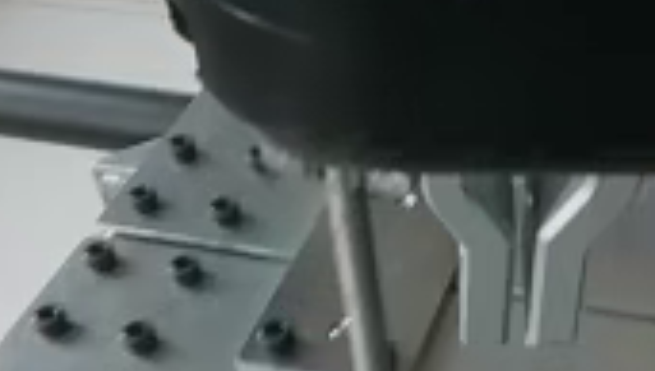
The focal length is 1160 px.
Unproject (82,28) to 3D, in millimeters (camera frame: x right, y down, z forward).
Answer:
(-392, -251, 1940)

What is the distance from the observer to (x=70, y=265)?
0.381 metres

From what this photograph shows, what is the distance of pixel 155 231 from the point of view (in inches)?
15.29

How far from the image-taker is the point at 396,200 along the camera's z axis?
1.239 ft

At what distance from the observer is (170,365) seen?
33.9 centimetres

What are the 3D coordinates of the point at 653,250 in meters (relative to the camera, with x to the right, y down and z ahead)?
(0.100, 0.020, 0.350)

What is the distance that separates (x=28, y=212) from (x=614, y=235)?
1.368 metres

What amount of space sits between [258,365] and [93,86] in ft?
0.751

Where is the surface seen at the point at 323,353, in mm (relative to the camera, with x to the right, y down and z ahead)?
(-1, 47, 325)

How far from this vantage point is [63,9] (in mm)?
2002

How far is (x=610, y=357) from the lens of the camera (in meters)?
0.317

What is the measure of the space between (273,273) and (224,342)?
3.2 centimetres

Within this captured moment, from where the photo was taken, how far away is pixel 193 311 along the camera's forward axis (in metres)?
0.355

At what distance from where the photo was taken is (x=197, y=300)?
0.359 m

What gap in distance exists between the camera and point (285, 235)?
0.378 meters
